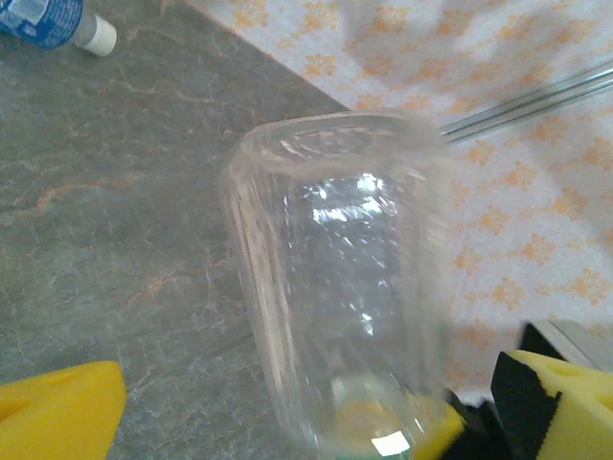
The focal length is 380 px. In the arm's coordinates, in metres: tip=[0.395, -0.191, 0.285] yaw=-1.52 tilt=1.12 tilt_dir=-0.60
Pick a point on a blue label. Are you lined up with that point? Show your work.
Blue label: pixel (43, 14)
Going straight down, the gripper lands at: (4, 370)
Gap right in the image ≈ -0.043 m (as if seen from straight overhead; perspective puts the point's pixel right of the landing spot)
Gap up in the image ≈ 0.244 m
Image right, in the arm's axes = (cos(yaw), sin(yaw)) = (cos(-1.52), sin(-1.52)) = (0.051, -0.999)
Image up, in the arm's axes = (-sin(yaw), cos(yaw)) = (0.999, 0.051)
Move = gap right · image right + gap up · image up = -0.043 · (0.051, -0.999) + 0.244 · (0.999, 0.051) = (0.242, 0.055) m
New position = tip + move = (0.395, -0.191) + (0.242, 0.055) = (0.637, -0.136) m
Length of the move = √(0.242² + 0.055²) = 0.248 m
Lined up (within 0.02 m)? 0.248 ≥ 0.02, so no
